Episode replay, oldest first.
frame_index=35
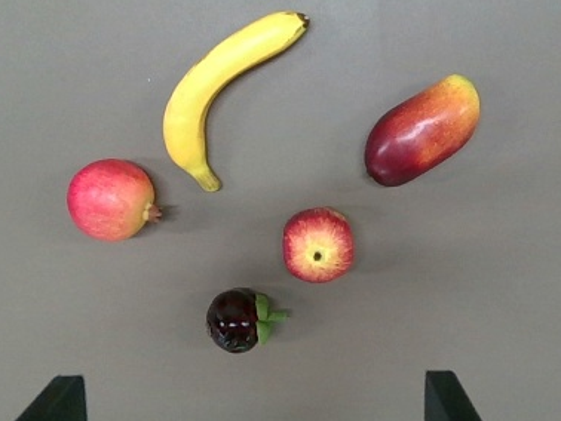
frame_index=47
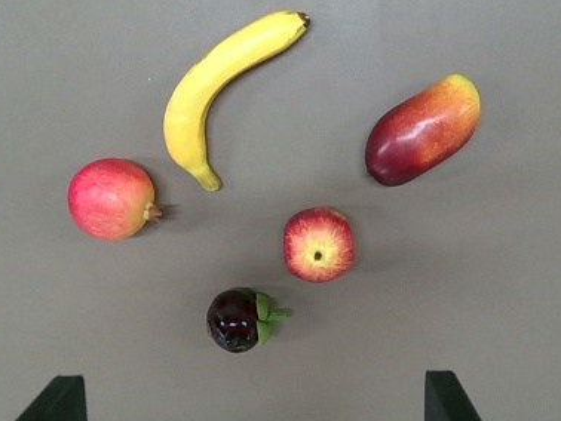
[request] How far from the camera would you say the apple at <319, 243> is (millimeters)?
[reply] Maybe 520 mm.
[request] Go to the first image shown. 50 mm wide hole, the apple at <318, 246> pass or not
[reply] No.
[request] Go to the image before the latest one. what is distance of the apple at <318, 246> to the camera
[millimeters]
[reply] About 520 mm.
